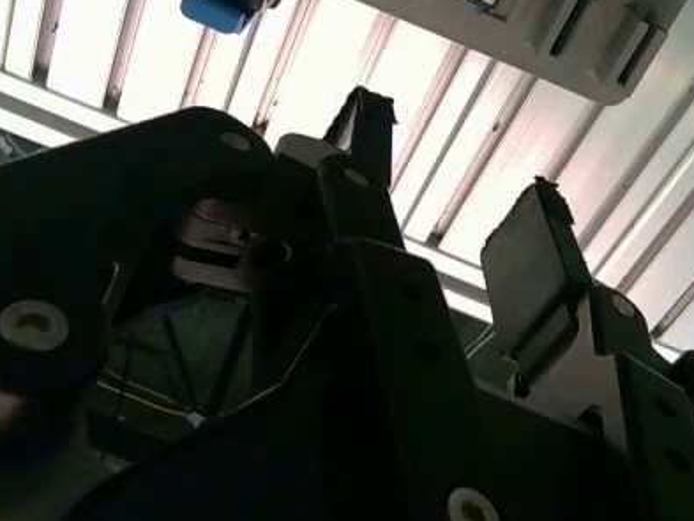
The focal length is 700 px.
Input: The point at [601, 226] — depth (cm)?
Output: 40.3 cm.
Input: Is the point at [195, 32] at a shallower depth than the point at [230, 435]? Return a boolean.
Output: False
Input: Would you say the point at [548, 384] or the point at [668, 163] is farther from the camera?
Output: The point at [668, 163].
